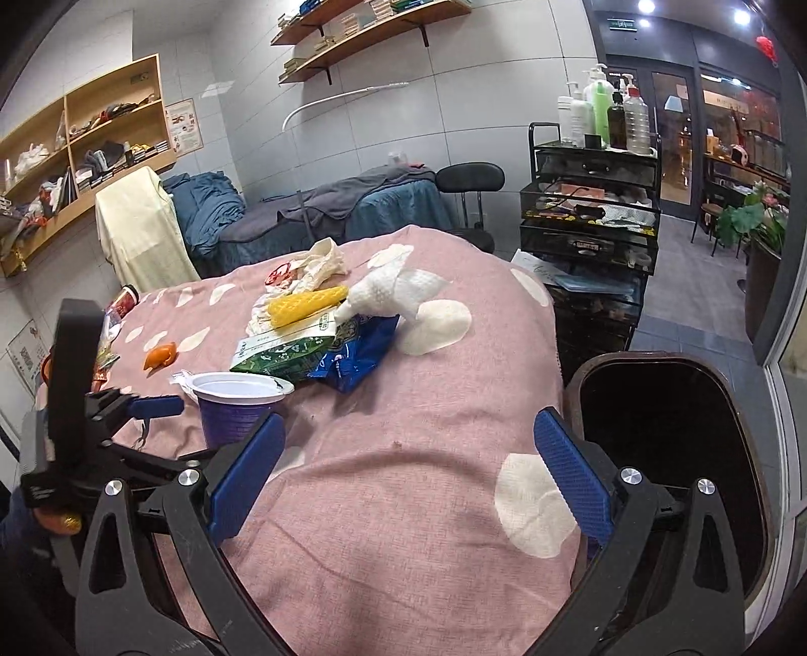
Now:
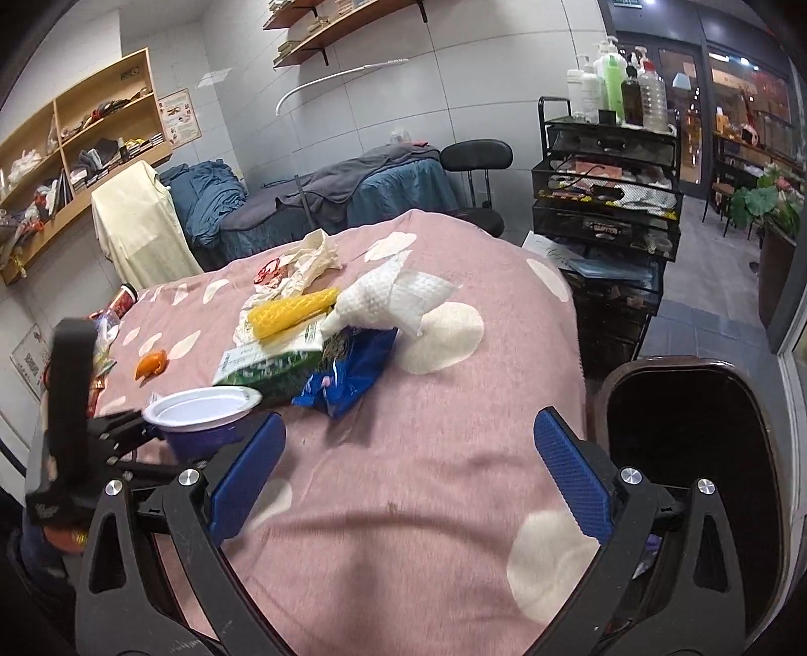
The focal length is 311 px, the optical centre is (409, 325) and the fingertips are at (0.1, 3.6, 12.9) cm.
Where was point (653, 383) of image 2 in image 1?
[625, 374]
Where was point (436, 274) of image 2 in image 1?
[432, 272]
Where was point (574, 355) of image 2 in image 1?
[552, 350]
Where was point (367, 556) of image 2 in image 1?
[375, 492]
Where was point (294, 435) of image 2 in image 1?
[304, 410]
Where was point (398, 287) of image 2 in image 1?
[401, 280]
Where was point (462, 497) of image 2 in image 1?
[454, 440]
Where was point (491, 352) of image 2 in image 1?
[477, 337]
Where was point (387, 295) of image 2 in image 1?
[391, 286]
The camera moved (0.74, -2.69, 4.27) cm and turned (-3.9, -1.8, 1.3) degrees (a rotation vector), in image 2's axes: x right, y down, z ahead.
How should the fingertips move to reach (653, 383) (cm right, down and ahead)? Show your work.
Match in image 1: (625, 374)
Lens distortion: too large to triangulate
Depth ≈ 23.0 cm
Right of the camera ≈ 23.8 cm
Down from the camera ≈ 5.6 cm
From the fingertips = (right, down, depth) - fingertips = (23.8, 5.6, 23.0) - (0.1, 3.6, 12.9) = (23.7, 2.0, 10.1) cm
If I closed now, would that point be between the fingertips? no
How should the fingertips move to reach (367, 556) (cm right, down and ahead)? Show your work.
Match in image 1: (375, 492)
Lens distortion: too large to triangulate
Depth ≈ 11.4 cm
Right of the camera ≈ -1.9 cm
Down from the camera ≈ 10.7 cm
From the fingertips = (right, down, depth) - fingertips = (-1.9, 10.7, 11.4) - (0.1, 3.6, 12.9) = (-2.0, 7.1, -1.5) cm
If I closed now, would that point be between the fingertips? no
